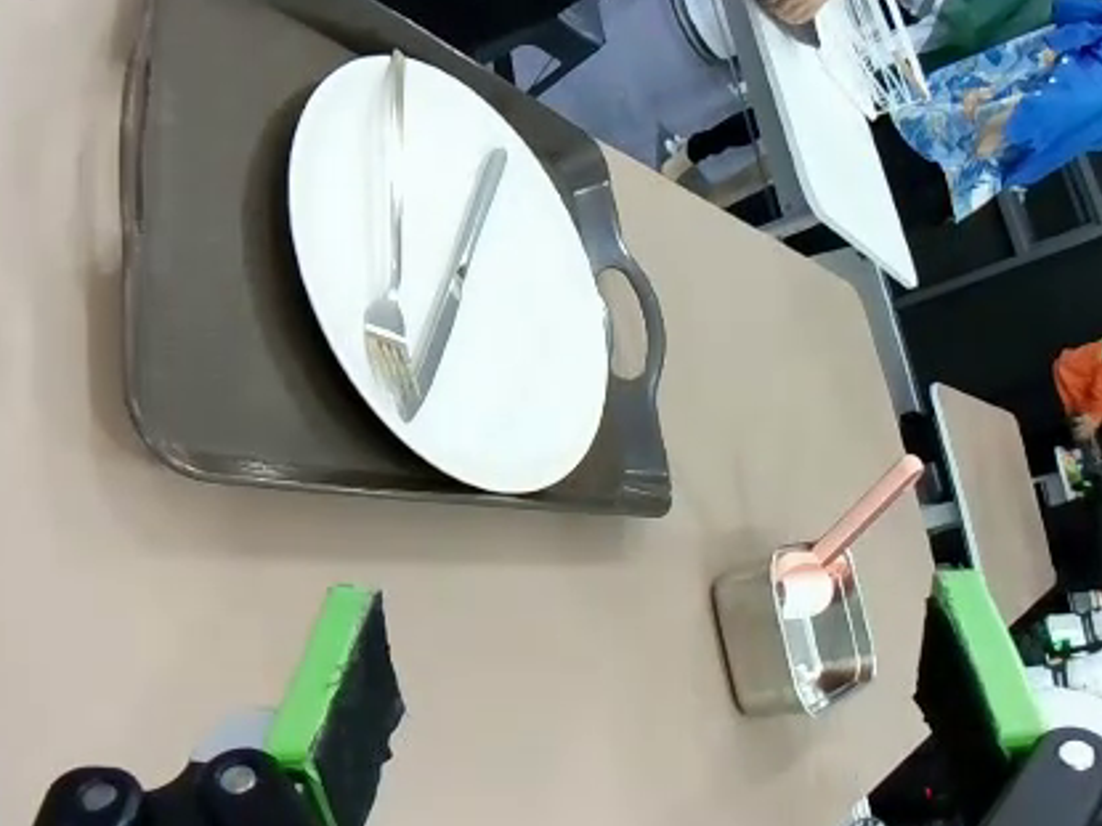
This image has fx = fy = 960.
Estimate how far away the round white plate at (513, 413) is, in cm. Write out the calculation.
Physical span ≈ 25.2 cm
Edges: (342, 66), (551, 485)
Apparent span = √((551 - 342)² + (485 - 66)²) = 468 px
Distance from the camera = focal length × physical span / apparent span = 960 × 25.2 / 468 = 51.7 cm
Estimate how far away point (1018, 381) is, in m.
4.273
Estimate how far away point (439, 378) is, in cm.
48.5
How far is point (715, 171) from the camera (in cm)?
344.6
